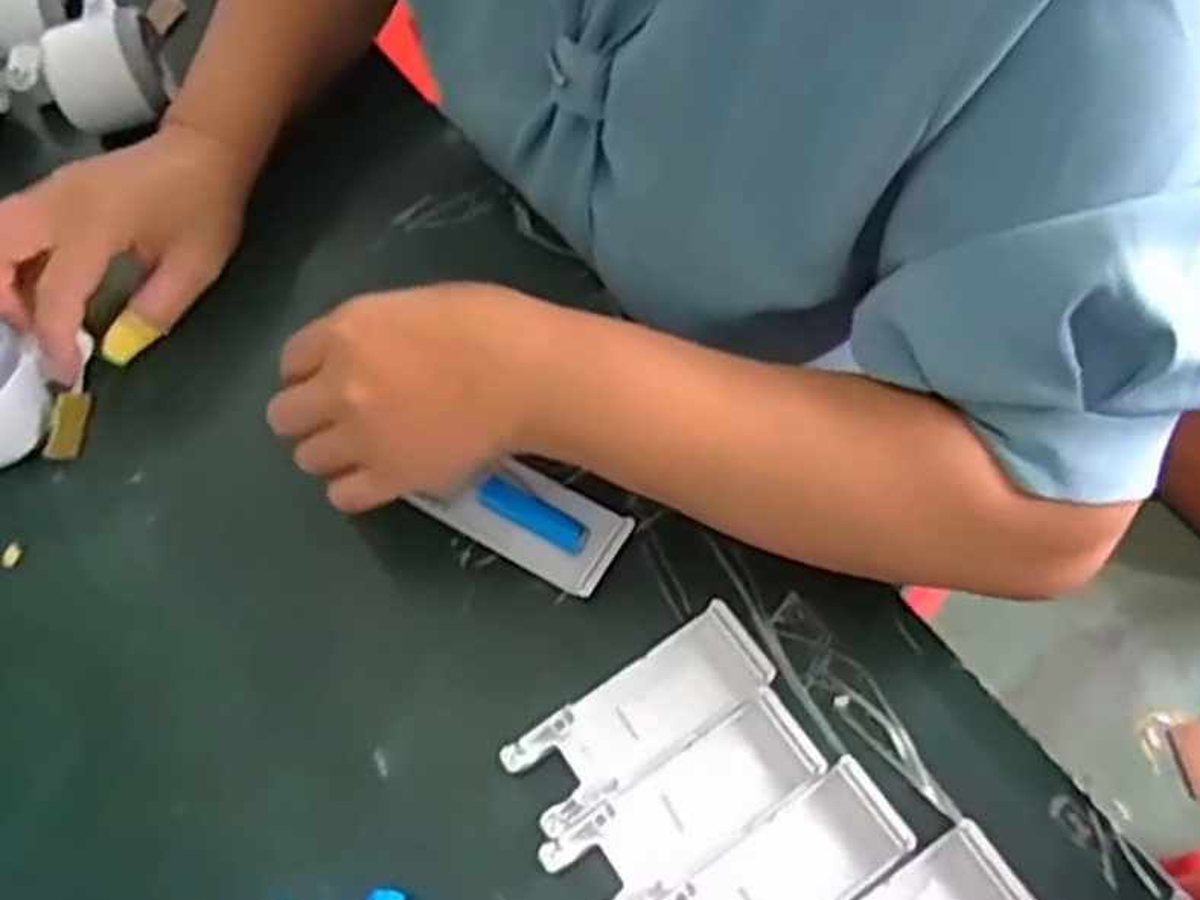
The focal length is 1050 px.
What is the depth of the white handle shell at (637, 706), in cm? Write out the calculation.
Opposite edges: (541, 821), (769, 660)
True size ≈ 10.7 cm
Size in pixels = √((769 - 541)² + (821 - 660)²) = 279 px
Depth = focal length · true size / size in pixels = 1050 · 10.7 / 279 = 40.3 cm
